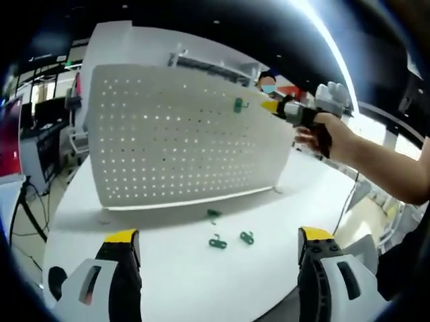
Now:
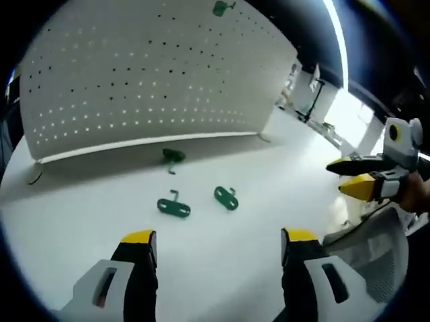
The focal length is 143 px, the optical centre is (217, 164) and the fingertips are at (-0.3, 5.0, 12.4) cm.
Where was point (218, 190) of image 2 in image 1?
[242, 233]
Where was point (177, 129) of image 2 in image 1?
[214, 193]
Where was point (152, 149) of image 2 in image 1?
[198, 208]
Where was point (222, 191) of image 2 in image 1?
[245, 234]
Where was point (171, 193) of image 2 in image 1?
[215, 236]
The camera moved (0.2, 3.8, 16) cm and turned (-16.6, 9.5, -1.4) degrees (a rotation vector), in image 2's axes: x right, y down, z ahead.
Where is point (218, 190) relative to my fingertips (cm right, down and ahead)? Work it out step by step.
Match in image 1: (242, 233)
Lens distortion: small
With the camera's turn undone = (242, 233) rotated by (16.6, -9.5, 1.4) degrees = (216, 187)
Parallax in y = 187 - 190 = -3 px, too small to triangulate
Depth by eye ~ 21.9 cm
Right of the camera = (x - centre x) * depth / focal length = (218 - 217) * 21.9 / 143 = 0.2 cm
Down from the camera = (y - centre y) * depth / focal length = (190 - 164) * 21.9 / 143 = 4.0 cm
Offset = (right, down, depth) - fingertips = (0.2, 4.0, 21.9) - (-0.3, 5.0, 12.4) = (0.5, -1.0, 9.5) cm
Between the fingers? no
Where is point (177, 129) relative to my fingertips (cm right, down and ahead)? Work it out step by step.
Match in image 1: (214, 193)
Lens distortion: too large to triangulate
Depth by eye ~ 30.7 cm
Right of the camera ~ -9.1 cm
Down from the camera ~ -7.7 cm
Offset = (right, down, depth) - fingertips = (-9.1, -7.7, 30.7) - (-0.3, 5.0, 12.4) = (-8.8, -12.7, 18.3) cm
Between the fingers? no
